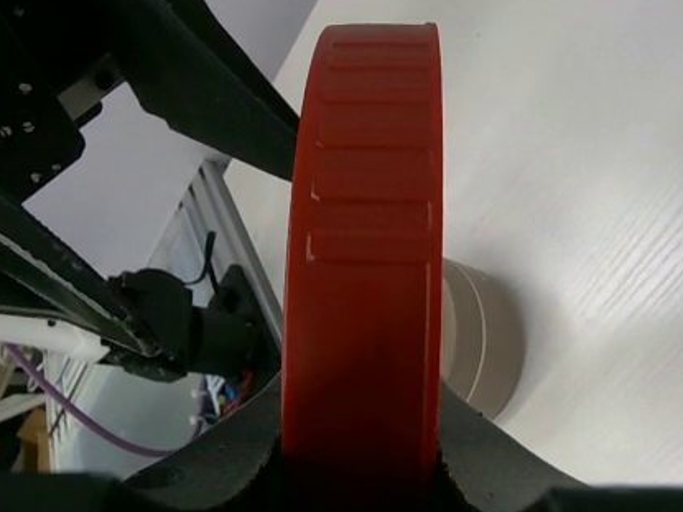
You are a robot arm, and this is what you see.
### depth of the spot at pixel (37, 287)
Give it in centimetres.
14.1 centimetres

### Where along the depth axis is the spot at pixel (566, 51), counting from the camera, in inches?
16.1 inches

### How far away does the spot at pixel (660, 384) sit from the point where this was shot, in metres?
0.313 metres

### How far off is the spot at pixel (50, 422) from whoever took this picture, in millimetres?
1127 millimetres

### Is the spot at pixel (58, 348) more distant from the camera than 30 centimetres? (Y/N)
Y

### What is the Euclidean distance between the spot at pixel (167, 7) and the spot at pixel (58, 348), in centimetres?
44.3 centimetres

